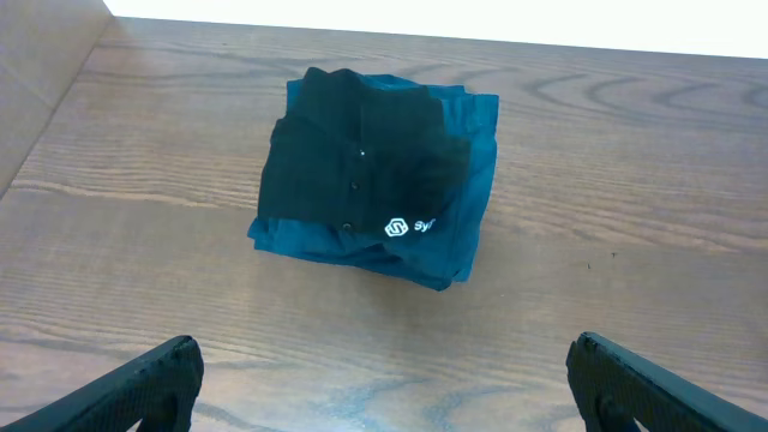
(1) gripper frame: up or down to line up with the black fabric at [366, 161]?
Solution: down
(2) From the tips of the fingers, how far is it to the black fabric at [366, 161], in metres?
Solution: roughly 0.334 metres
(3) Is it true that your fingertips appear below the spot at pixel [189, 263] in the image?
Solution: yes
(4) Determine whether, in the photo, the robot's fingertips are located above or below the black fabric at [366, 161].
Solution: below
